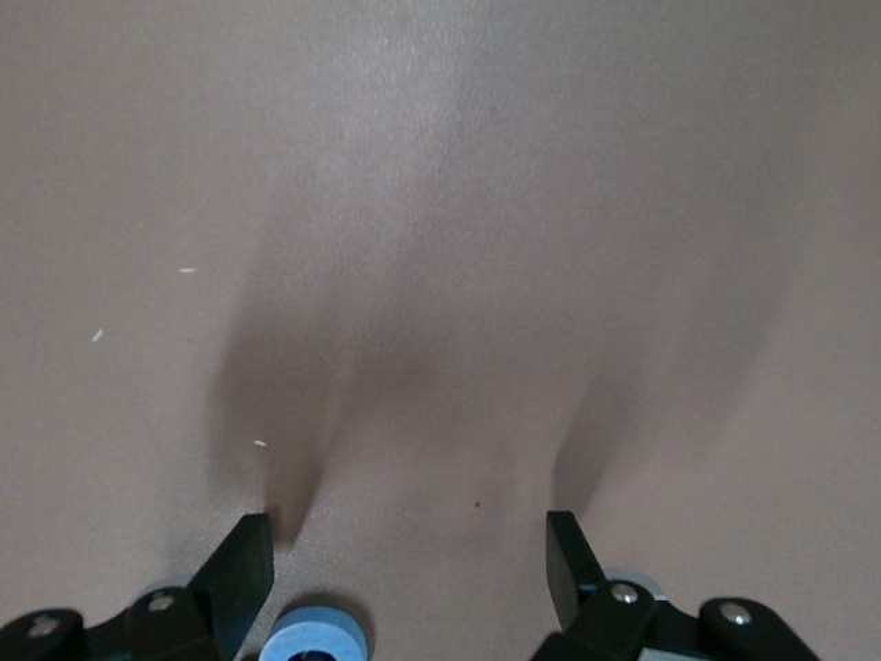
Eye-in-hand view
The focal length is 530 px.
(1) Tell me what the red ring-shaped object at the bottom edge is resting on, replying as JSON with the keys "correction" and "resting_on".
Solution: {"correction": "The ring-shaped object is light blue, not red.", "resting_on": "a plain beige-grey surface"}
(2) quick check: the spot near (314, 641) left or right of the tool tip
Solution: left
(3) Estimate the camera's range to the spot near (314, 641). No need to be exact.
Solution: around 0.15 m
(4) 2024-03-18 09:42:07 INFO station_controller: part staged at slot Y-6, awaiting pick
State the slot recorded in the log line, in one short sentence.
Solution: The log line records slot Y-6.
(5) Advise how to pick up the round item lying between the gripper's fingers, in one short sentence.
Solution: Centre the open fingers around its outer rim, then close them gently so it doesn't roll or slip away.
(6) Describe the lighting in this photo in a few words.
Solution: Dim overhead light with soft shadows.
